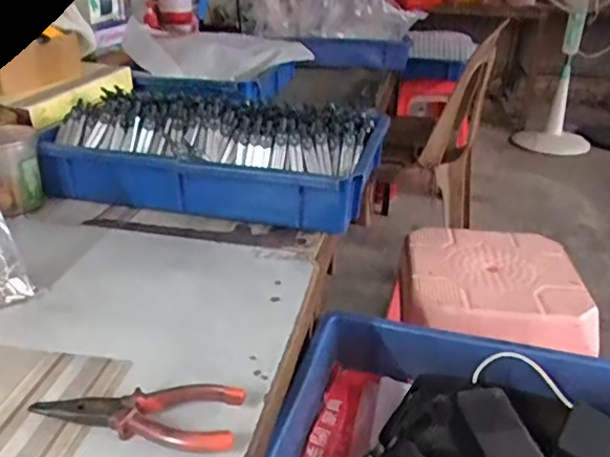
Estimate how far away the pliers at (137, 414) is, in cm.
41.5
